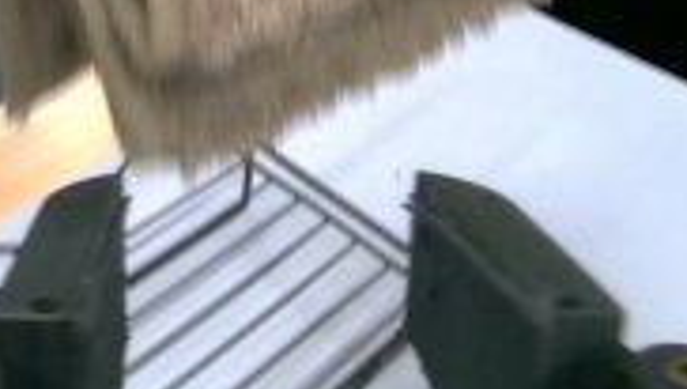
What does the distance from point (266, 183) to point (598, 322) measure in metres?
0.371

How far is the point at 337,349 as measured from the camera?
37.3cm

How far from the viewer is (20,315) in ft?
0.230

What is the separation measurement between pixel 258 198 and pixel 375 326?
0.096 m

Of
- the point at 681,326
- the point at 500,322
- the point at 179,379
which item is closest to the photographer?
the point at 500,322

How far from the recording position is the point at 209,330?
36.9 centimetres

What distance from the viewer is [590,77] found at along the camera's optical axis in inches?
21.43

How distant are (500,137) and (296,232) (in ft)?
0.469

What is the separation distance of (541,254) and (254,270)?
0.319 meters

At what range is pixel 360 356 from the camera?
373 mm

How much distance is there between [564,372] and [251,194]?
36.2 cm

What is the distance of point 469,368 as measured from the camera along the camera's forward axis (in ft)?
0.291

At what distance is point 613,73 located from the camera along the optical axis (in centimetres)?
55.0

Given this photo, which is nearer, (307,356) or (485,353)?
(485,353)

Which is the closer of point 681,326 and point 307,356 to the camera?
point 307,356

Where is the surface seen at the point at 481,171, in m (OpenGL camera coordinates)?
(0.072, 0.013, -0.471)

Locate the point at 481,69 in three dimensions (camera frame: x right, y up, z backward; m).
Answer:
(0.083, 0.078, -0.537)

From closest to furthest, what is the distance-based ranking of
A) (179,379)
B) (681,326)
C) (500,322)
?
(500,322)
(179,379)
(681,326)

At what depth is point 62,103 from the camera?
48.6cm

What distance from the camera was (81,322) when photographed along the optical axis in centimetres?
7.1

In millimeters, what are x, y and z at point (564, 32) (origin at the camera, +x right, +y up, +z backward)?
(141, 107, -577)

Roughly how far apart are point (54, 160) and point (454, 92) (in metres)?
0.243

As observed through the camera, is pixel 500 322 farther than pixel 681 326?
No
